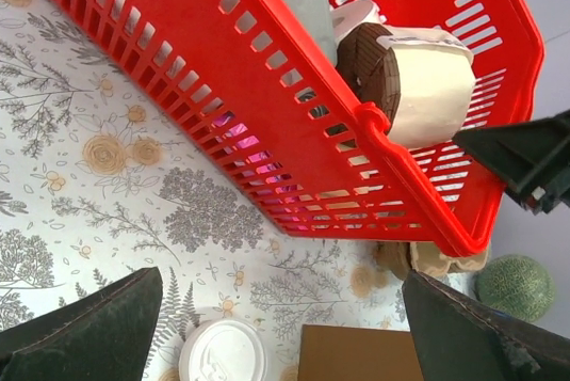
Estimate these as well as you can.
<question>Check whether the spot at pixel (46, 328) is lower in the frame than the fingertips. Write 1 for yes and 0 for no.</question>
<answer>1</answer>
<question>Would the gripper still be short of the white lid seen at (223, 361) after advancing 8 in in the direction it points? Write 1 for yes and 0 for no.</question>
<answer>0</answer>
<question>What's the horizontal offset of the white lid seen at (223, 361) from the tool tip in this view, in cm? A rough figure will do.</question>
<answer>left by 6 cm</answer>
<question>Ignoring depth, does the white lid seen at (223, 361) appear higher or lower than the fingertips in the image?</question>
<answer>lower</answer>
